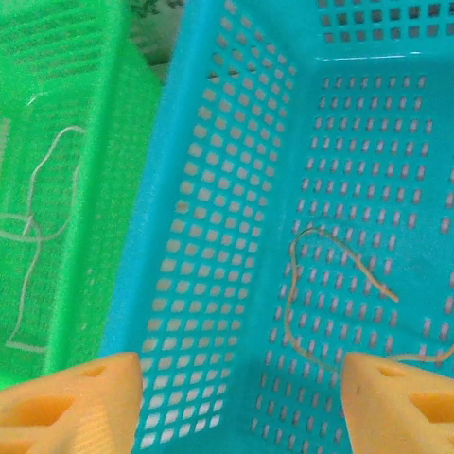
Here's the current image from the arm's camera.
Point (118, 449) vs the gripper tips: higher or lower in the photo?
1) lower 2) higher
1
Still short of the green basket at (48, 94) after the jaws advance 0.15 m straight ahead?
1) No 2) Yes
2
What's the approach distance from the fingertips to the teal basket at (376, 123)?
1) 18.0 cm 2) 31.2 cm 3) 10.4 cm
1
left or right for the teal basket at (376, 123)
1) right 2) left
1
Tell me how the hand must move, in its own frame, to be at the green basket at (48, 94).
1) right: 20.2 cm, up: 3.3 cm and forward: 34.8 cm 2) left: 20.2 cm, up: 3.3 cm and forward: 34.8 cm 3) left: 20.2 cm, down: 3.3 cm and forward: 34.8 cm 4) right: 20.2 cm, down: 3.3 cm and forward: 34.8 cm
2
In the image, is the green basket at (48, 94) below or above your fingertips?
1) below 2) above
2
